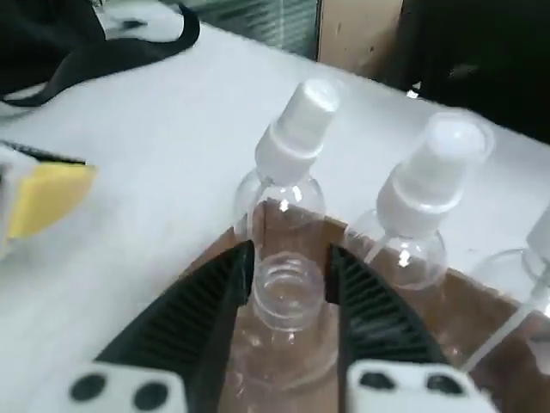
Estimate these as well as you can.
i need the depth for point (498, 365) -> approx. 16.1cm
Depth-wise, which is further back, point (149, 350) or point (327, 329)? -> point (327, 329)
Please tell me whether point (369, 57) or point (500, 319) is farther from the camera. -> point (369, 57)
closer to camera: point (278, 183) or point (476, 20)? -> point (278, 183)
